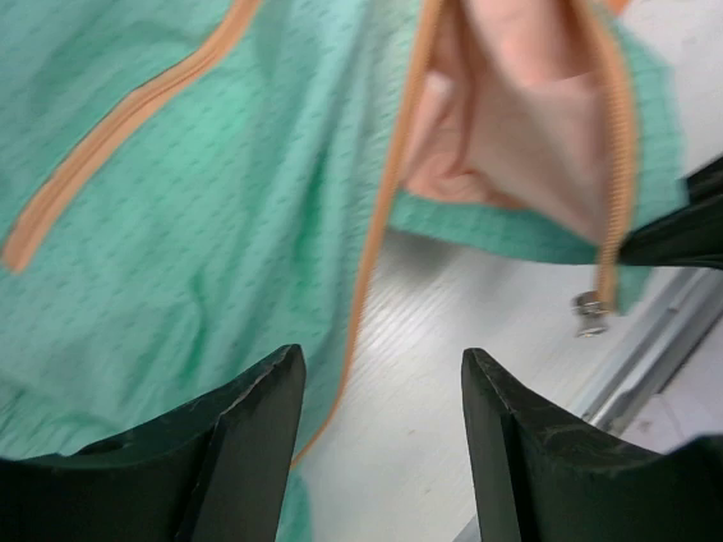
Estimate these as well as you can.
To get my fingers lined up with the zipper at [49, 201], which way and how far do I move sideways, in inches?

left 5.1 inches

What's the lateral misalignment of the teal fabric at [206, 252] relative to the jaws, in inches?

left 2.8 inches

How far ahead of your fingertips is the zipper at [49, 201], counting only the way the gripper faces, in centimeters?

approx. 6.7 centimeters

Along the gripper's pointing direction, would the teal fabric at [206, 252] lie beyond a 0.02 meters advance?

yes

